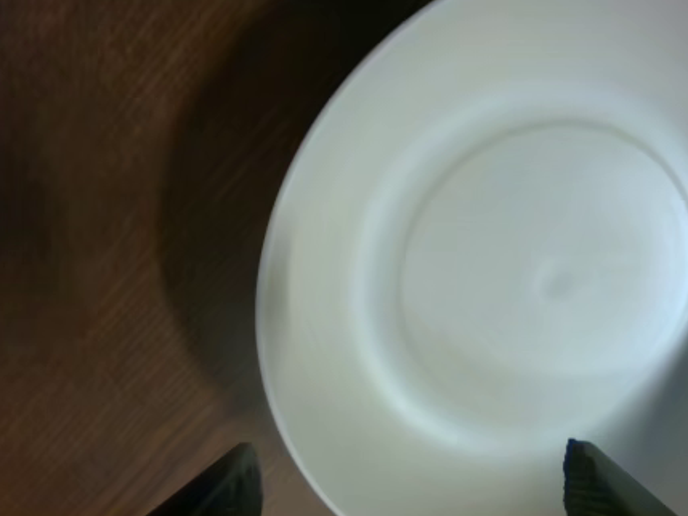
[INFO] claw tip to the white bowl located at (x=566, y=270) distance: 12.8 cm
